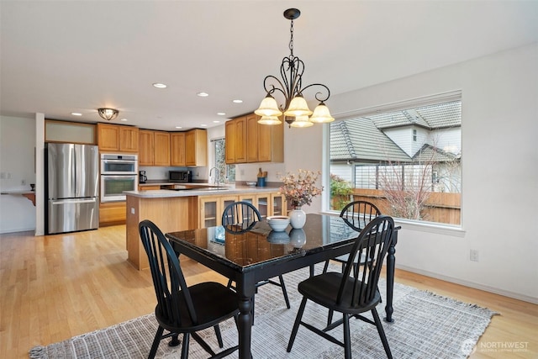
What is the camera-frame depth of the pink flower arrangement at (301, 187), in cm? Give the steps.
Opposite edges: (280, 188), (322, 188)
Actual span parallel to the image plane ≈ 30.6 cm
Span in the image = 322 − 280 = 42 px
Focal length ≈ 280 px
Depth = focal length × actual span / span in the image = 280 × 30.6 / 42 = 204.0 cm
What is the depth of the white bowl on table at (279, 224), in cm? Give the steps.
Opposite edges: (267, 222), (289, 222)
Actual span parallel to the image plane ≈ 15.7 cm
Span in the image = 289 − 267 = 22 px
Depth = focal length × actual span / span in the image = 280 × 15.7 / 22 = 199.8 cm
